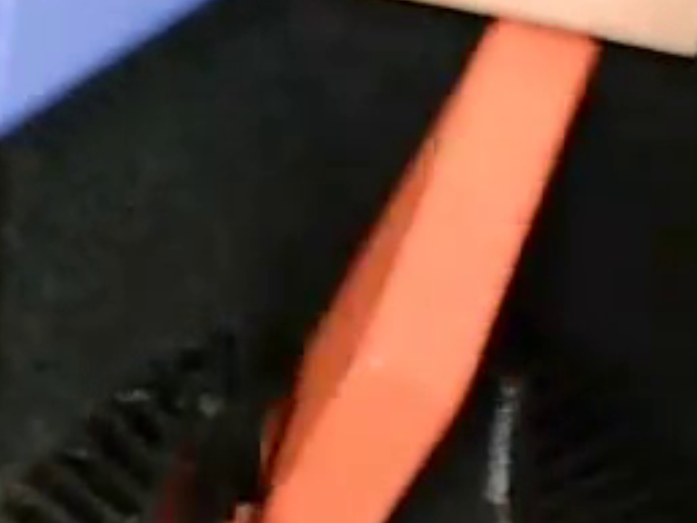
[request] What's the range from the camera to the spot at (x=616, y=353)?
[A] 7 centimeters [B] 12 centimeters
[reply] B
[request] Compute the depth of the spot at (x=470, y=147) in camera coordinates.
[A] 5 centimeters [B] 7 centimeters [C] 10 centimeters
[reply] C
[request] Looking at this photo, what's the depth of the spot at (x=389, y=150)?
[A] 11 centimeters [B] 17 centimeters
[reply] A
[request] How much distance separates the camera from the spot at (x=478, y=98)?
[A] 15 centimeters [B] 10 centimeters [C] 30 centimeters [D] 21 centimeters
[reply] B
